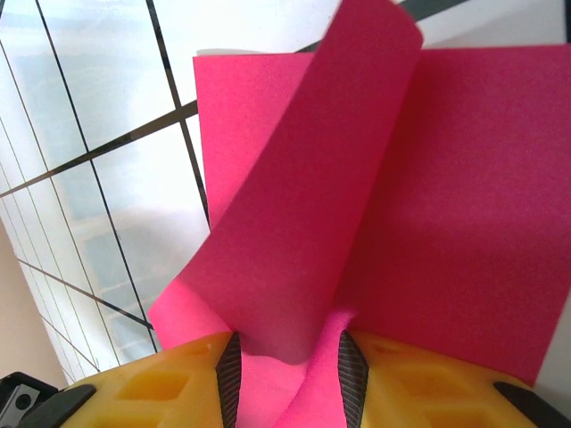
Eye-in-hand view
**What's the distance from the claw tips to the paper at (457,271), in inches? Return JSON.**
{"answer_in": 1.9}

